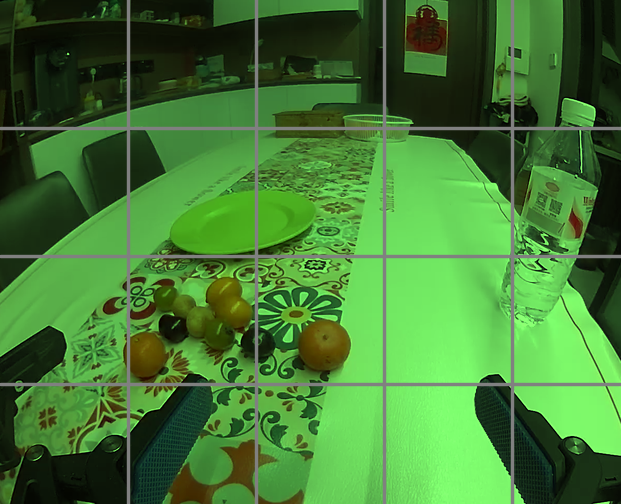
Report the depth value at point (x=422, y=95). 217.9cm
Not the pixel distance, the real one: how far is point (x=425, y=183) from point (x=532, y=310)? 45.1cm
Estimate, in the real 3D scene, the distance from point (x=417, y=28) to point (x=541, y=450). 268.0cm
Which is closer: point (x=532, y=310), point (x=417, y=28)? Point (x=532, y=310)
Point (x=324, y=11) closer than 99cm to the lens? No
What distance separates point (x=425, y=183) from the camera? 65.2cm
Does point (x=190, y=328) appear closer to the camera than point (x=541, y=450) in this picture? No
